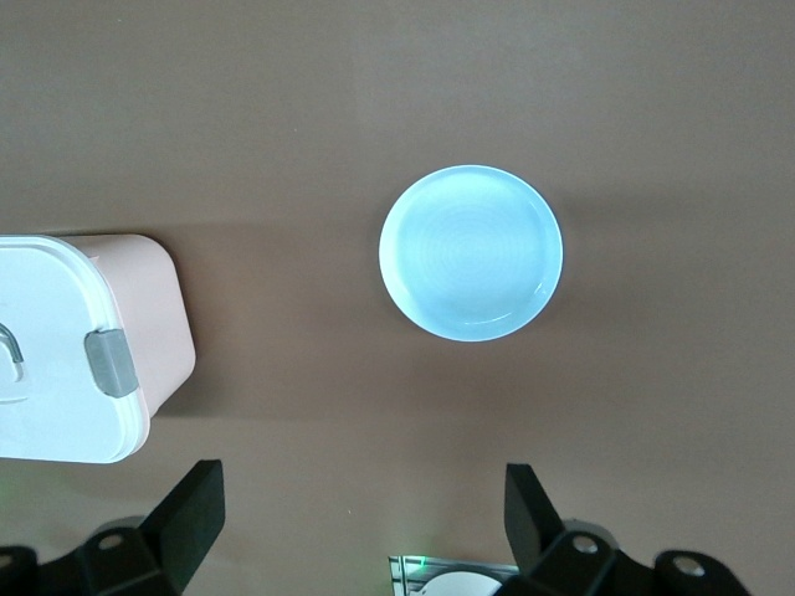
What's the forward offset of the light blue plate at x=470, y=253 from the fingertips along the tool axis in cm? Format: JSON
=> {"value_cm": 34.4}
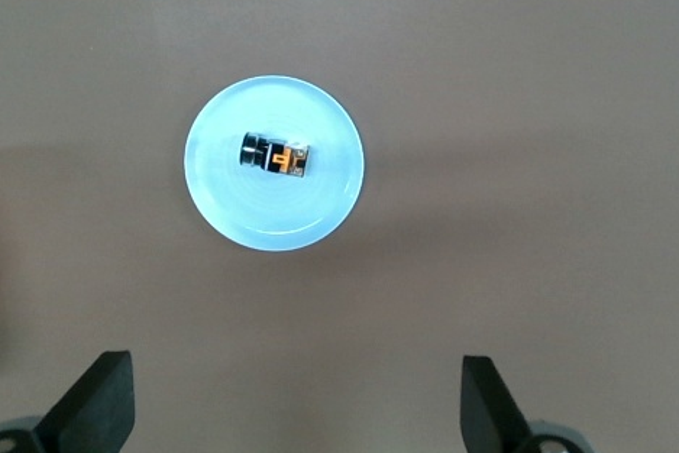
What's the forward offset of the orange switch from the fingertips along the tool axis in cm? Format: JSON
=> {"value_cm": 40.4}
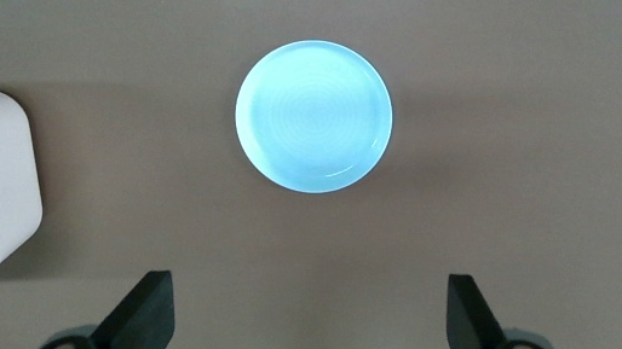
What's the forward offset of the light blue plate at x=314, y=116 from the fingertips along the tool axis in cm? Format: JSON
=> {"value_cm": 40.5}
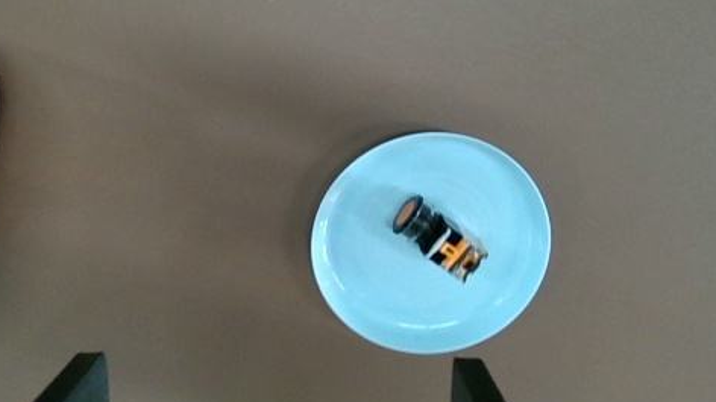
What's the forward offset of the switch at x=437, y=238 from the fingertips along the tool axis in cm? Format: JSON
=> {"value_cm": 26.3}
